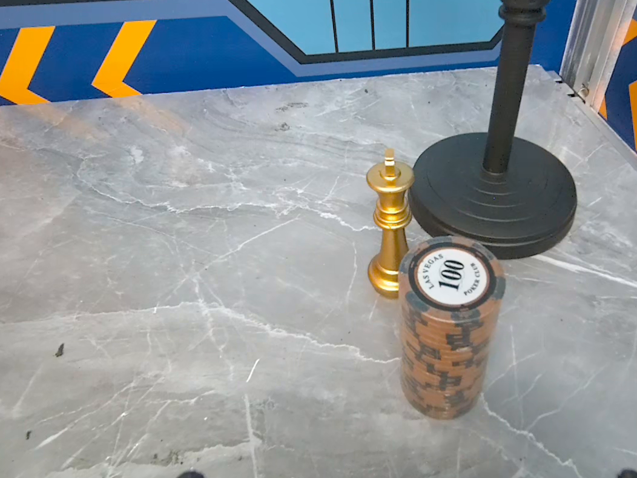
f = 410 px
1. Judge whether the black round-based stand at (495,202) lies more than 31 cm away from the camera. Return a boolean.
false
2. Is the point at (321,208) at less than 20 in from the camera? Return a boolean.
true
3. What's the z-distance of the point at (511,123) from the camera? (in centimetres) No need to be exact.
24 cm
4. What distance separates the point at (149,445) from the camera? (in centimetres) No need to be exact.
20 cm
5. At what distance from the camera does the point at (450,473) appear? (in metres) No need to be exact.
0.16 m
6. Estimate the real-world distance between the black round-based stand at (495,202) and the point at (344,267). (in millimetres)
104 mm
